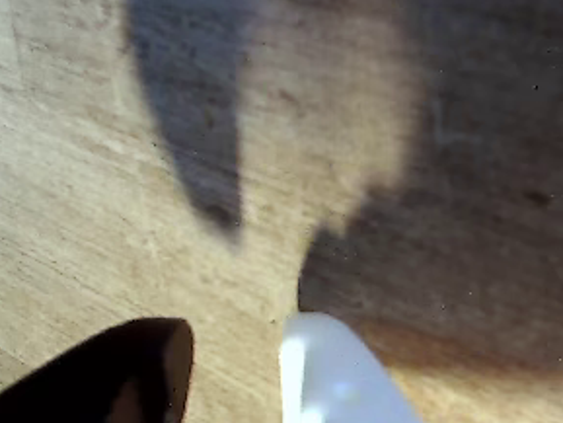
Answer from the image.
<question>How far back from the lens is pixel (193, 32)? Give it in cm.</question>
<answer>11 centimetres</answer>
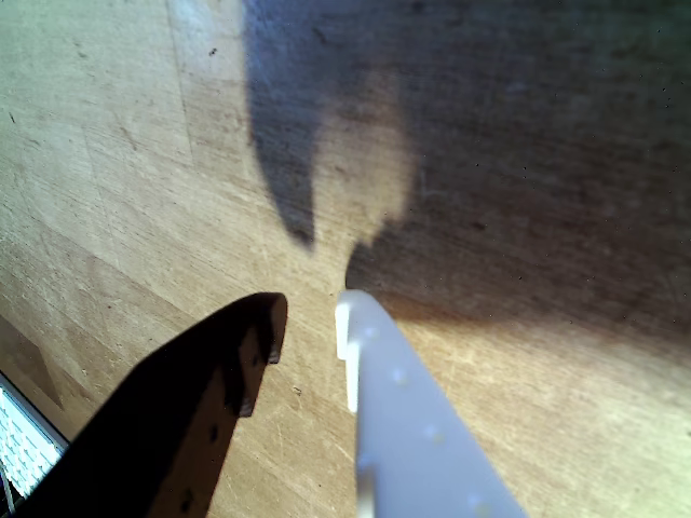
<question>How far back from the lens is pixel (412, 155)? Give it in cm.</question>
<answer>10 centimetres</answer>
